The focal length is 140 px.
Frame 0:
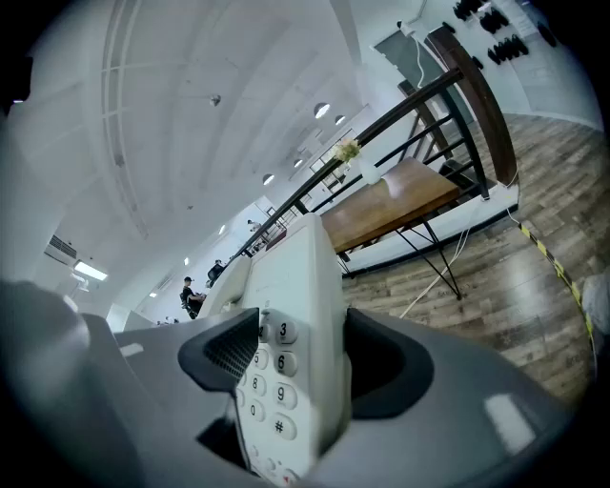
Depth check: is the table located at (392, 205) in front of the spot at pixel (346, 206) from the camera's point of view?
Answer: yep
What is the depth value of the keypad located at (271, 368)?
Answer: 73mm
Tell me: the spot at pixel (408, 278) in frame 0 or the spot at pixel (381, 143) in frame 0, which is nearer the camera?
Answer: the spot at pixel (408, 278) in frame 0
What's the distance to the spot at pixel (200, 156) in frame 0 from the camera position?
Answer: 3357mm
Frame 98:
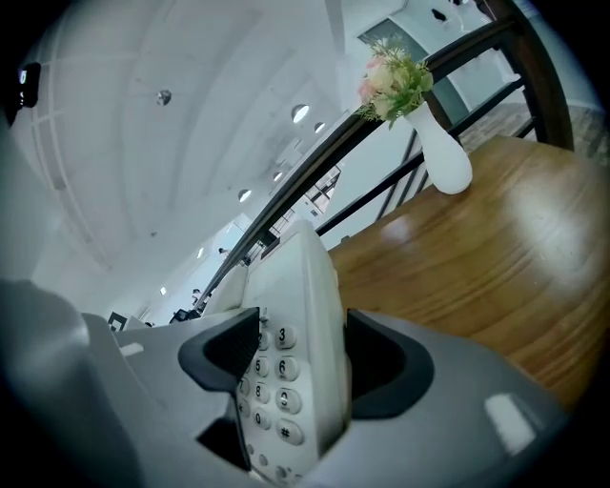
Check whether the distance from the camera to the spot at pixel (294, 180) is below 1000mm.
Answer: yep
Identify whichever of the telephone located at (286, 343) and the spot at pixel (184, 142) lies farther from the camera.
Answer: the spot at pixel (184, 142)
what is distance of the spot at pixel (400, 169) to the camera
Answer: 473mm
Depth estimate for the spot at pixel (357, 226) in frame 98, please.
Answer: 1941mm
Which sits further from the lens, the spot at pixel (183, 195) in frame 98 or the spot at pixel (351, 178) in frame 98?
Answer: the spot at pixel (183, 195) in frame 98
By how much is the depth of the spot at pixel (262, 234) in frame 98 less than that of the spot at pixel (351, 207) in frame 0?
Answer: 164mm
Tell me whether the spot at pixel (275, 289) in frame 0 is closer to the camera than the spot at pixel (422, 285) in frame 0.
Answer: yep
